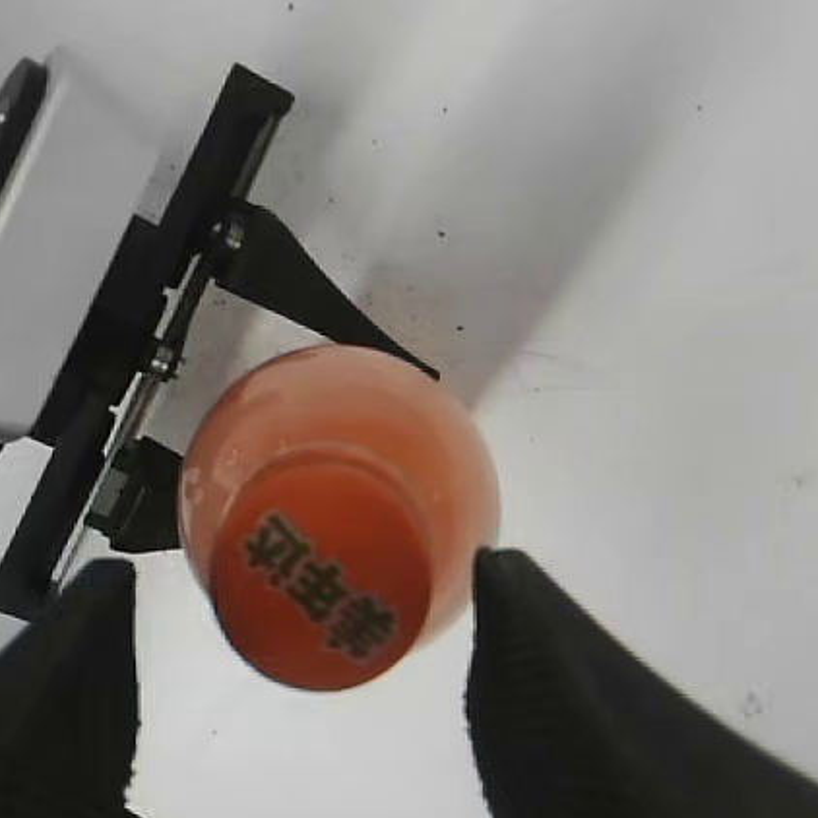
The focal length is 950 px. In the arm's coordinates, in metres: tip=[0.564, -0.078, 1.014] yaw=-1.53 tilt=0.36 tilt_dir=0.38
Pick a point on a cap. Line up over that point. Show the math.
Cap: pixel (322, 576)
Where the gripper would land: (307, 622)
Error right in the picture ≈ 0.002 m
Error up in the picture ≈ 0.006 m
Picture right, in the arm's axes = (cos(yaw), sin(yaw)) = (cos(-1.53), sin(-1.53)) = (0.041, -0.999)
Picture up, in the arm's axes = (-sin(yaw), cos(yaw)) = (0.999, 0.041)
Move = error right * picture right + error up * picture up = 0.002 * (0.041, -0.999) + 0.006 * (0.999, 0.041) = (0.006, -0.002) m
Goal = tip + move = (0.564, -0.078) + (0.006, -0.002) = (0.570, -0.080) m
Distance to move = sqrt(0.006^2 + (-0.002)^2) = 0.006 m
Lined up to begin with (within 0.02 m)? 0.006 < 0.02, so yes
